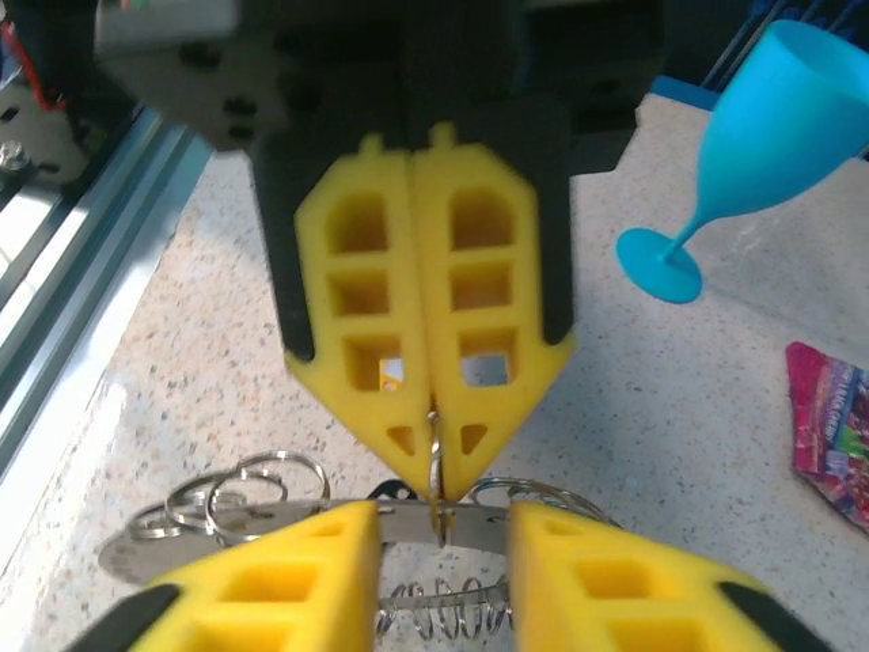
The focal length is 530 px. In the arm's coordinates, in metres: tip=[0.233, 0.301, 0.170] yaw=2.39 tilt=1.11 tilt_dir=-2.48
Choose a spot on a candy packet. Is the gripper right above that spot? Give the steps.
Candy packet: pixel (828, 387)
Spot straight below the gripper: (444, 528)
Error right in the image ~ 0.307 m
Error up in the image ~ 0.146 m
Image right, in the arm's axes = (cos(yaw), sin(yaw)) = (cos(2.39), sin(2.39)) = (-0.731, 0.683)
Image up, in the arm's axes = (-sin(yaw), cos(yaw)) = (-0.683, -0.731)
Move = error right * image right + error up * image up = 0.307 * (-0.731, 0.683) + 0.146 * (-0.683, -0.731) = (-0.324, 0.103) m
Goal = tip + move = (0.233, 0.301) + (-0.324, 0.103) = (-0.091, 0.404) m
Length of the move = sqrt((-0.324)**2 + 0.103**2) = 0.340 m
Lined up (within 0.02 m)? 0.340 >= 0.02, so no
